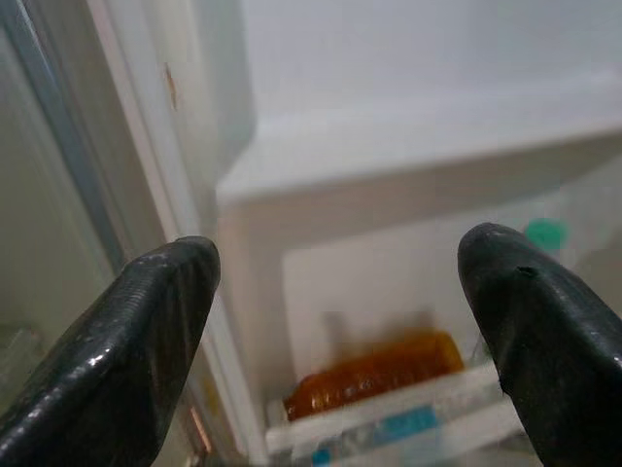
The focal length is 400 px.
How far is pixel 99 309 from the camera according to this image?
63 mm

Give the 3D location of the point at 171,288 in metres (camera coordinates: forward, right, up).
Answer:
(0.071, -0.026, -0.010)

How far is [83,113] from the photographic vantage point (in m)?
0.23

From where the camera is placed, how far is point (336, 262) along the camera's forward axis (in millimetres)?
338

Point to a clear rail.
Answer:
(389, 428)

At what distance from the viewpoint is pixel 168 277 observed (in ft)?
0.23

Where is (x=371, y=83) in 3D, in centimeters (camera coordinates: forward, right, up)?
(25.2, 3.6, 9.5)

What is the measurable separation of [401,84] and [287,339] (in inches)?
9.62

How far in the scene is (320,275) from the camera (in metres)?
0.34

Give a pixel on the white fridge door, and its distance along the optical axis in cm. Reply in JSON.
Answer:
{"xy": [408, 117], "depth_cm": 26.2}

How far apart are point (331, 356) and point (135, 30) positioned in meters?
0.33

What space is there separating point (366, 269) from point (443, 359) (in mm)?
136

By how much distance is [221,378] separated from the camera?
26.6cm

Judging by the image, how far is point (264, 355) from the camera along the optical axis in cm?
37.8

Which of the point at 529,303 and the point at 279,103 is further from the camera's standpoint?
the point at 279,103

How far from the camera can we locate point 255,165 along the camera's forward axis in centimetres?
22.5

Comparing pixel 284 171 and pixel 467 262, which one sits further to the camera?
pixel 284 171

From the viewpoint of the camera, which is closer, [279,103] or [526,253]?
[526,253]

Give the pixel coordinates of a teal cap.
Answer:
[544,234]

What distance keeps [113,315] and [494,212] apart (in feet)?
1.11
